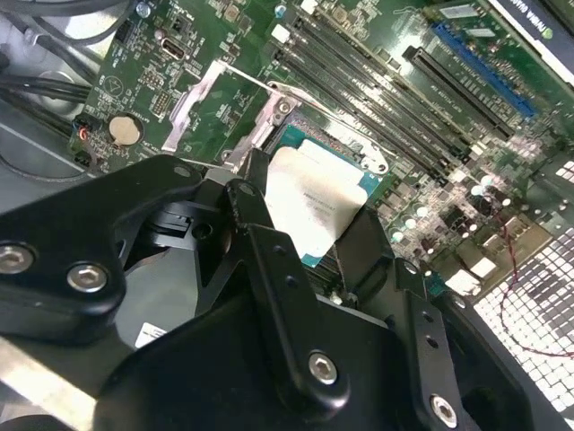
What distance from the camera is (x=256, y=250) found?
0.274ft

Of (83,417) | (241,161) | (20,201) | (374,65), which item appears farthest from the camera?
(241,161)

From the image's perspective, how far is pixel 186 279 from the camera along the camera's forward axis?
23.2cm

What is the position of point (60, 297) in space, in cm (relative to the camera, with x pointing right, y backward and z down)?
(-3.6, -5.6, 1.3)

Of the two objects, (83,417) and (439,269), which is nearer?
(83,417)

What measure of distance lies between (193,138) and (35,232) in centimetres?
19.2

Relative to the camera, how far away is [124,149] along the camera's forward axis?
25.0 cm

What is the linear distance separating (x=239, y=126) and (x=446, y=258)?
0.632 ft

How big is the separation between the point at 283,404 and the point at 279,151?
0.315 feet

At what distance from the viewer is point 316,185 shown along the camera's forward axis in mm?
149

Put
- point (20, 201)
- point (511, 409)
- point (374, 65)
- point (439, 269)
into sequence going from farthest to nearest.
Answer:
1. point (439, 269)
2. point (374, 65)
3. point (20, 201)
4. point (511, 409)

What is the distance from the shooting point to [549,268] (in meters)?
0.239

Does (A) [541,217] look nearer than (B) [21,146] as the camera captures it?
No

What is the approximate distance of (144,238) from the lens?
10.1 centimetres

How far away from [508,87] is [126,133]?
0.247 metres

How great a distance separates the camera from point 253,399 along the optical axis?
0.194ft

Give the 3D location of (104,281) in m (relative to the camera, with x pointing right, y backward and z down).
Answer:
(-0.032, -0.062, 0.012)

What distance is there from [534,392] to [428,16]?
0.204 metres

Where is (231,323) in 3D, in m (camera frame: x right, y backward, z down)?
(-0.011, -0.071, 0.022)

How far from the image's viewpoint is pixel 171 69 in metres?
0.226

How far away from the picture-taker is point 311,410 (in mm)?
57

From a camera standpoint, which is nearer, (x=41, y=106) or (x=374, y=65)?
(x=374, y=65)

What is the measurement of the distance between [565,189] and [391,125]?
124 mm
